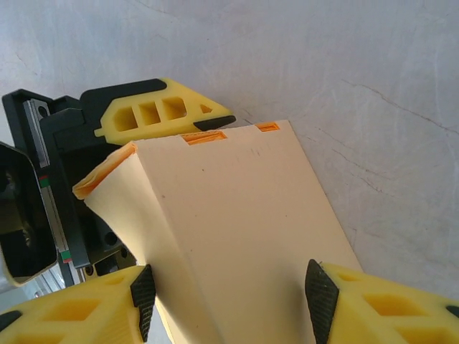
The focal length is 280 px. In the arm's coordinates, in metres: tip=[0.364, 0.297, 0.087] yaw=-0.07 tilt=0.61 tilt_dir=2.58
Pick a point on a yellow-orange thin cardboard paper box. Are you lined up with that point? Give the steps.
Yellow-orange thin cardboard paper box: pixel (228, 215)
Spot straight below the gripper: (230, 279)
Error right in the picture ≈ -0.004 m
Error up in the picture ≈ 0.020 m
Picture right, in the arm's axes = (cos(yaw), sin(yaw)) = (cos(-0.07), sin(-0.07)) = (0.998, -0.070)
Picture up, in the arm's axes = (-sin(yaw), cos(yaw)) = (0.070, 0.998)
Move = error right * picture right + error up * picture up = -0.004 * (0.998, -0.070) + 0.020 * (0.070, 0.998) = (-0.003, 0.020) m
Target = tip + move = (0.364, 0.297) + (-0.003, 0.020) = (0.361, 0.317) m
Length of the move = sqrt((-0.003)^2 + 0.020^2) = 0.02022 m
Lined up (within 0.02 m)? 0.02022 >= 0.02, so no
